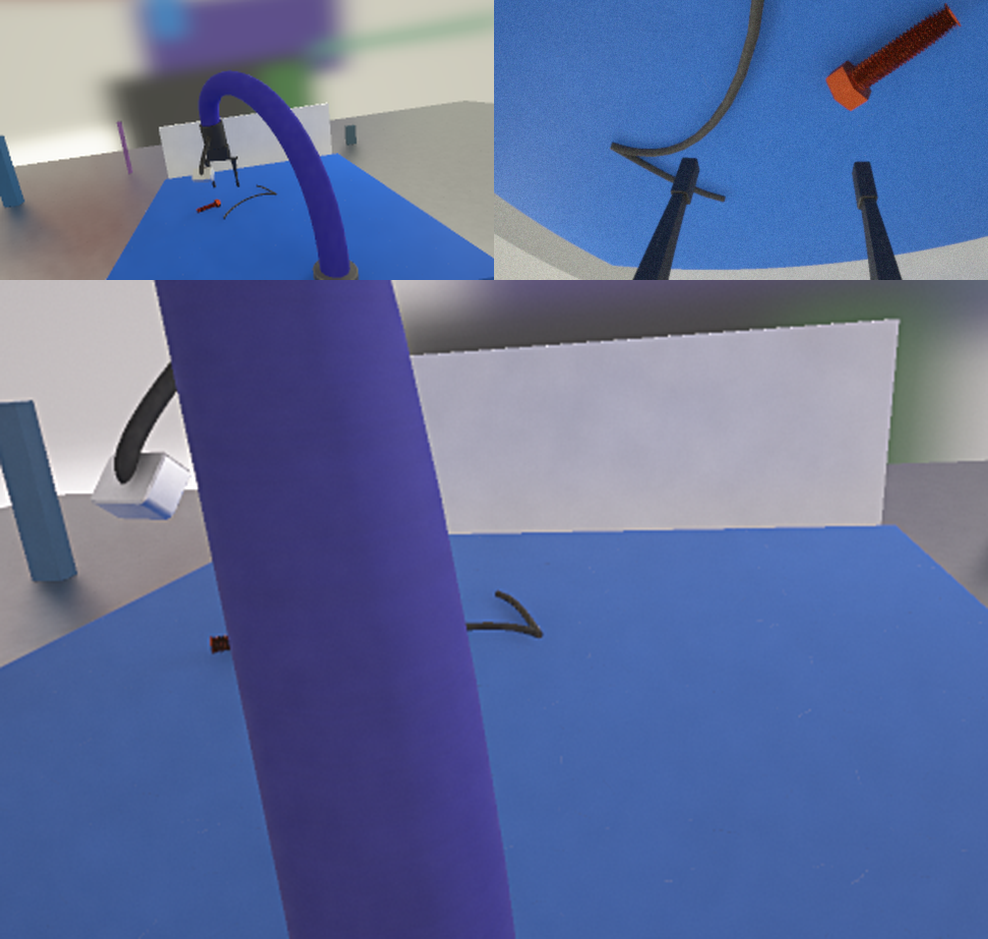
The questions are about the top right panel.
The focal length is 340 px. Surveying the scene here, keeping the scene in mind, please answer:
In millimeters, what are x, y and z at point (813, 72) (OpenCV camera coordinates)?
(45, -43, 204)

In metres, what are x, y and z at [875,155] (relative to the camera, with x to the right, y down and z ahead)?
(0.113, 0.014, 0.267)

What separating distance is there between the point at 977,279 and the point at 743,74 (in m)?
0.592

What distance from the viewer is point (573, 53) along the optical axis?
0.212 metres

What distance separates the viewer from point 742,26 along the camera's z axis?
0.183 m

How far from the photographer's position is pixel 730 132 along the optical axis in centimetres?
26.2

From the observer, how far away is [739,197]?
1.147 ft

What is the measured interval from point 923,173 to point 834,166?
3.59 inches

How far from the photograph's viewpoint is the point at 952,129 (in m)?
0.231

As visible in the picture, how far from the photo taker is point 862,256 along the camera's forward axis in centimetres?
48.7

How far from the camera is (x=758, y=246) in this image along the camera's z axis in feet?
1.542

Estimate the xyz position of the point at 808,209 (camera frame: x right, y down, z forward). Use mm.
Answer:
(73, 76, 357)

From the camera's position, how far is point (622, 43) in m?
0.202

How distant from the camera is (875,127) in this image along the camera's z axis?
0.786 feet
